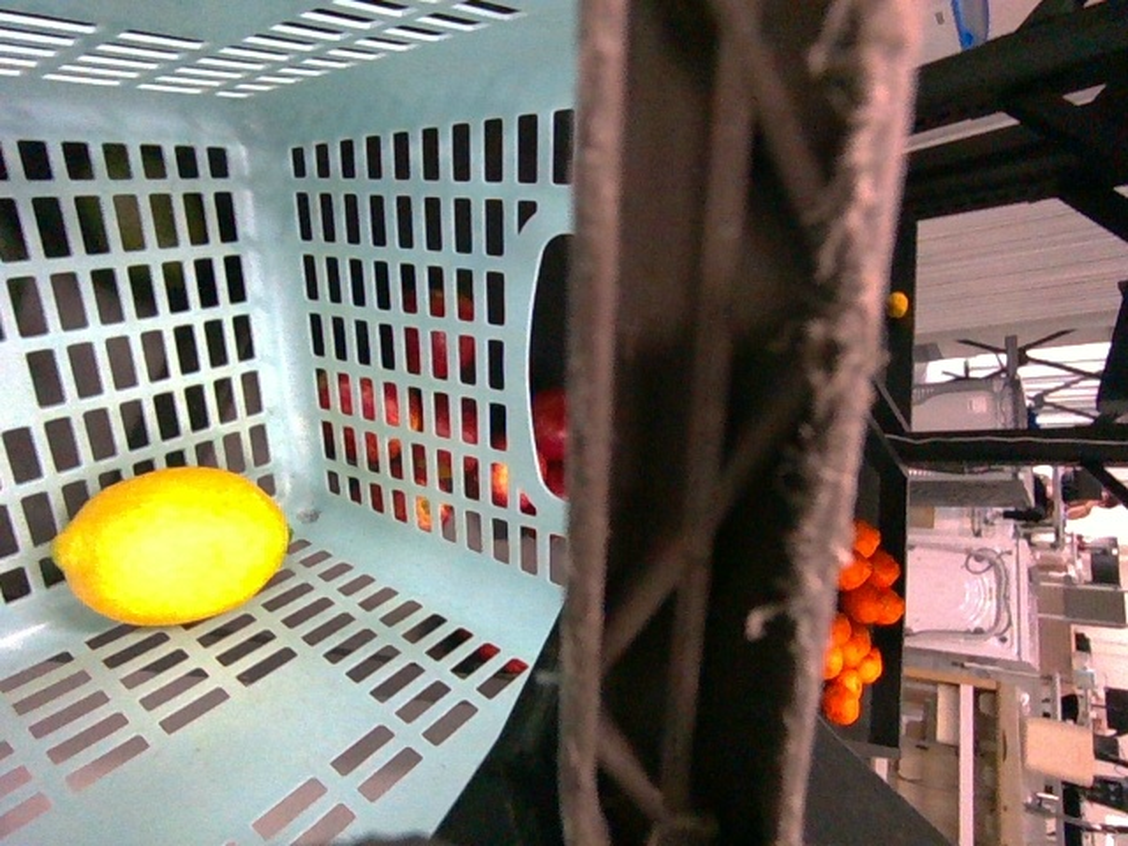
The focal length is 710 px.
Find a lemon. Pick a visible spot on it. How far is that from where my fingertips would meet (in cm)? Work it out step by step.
Where the fingertips would meet: at (624, 580), depth ≈ 10.2 cm
Lemon: at (170, 545), depth ≈ 26.3 cm
Ahead = object depth − fingertip depth = 26.3 − 10.2 = 16.1 cm
Right of the fingertips ≈ -15.7 cm
Down from the fingertips ≈ 2.1 cm
Distance = √(ahead² + right² + down²) = √(16.1² + (-15.7)² + 2.1²) = 22.6 cm
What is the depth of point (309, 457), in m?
0.35
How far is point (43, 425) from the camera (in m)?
0.26
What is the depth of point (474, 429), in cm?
29.0
